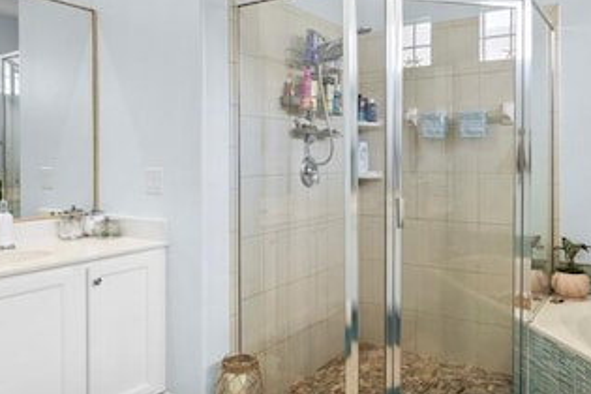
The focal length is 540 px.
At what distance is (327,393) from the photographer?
2.51m

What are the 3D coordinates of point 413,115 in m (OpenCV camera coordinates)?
(0.52, -0.36, 2.28)

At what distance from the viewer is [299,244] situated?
256 cm

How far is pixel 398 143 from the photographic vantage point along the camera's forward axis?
2.21 m

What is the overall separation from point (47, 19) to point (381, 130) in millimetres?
1661

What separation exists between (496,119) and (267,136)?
106 centimetres

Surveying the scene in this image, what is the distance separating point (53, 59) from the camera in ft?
8.60

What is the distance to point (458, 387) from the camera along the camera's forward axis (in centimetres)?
245

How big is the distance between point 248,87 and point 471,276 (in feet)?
4.54

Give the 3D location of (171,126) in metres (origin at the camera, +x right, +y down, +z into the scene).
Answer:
(-0.55, -0.32, 2.45)

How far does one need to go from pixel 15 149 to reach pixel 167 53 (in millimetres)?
811

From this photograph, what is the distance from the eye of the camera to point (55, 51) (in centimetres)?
262

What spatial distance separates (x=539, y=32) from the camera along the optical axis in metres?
2.50

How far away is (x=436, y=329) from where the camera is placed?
2459mm

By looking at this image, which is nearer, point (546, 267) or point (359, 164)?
point (359, 164)

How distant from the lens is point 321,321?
8.24ft

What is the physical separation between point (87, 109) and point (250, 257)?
110 centimetres

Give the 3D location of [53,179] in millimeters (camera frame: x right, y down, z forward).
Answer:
(-1132, -93, 2653)

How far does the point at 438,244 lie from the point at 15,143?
198 cm

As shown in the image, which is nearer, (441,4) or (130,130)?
(441,4)

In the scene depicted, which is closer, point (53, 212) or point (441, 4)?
point (441, 4)
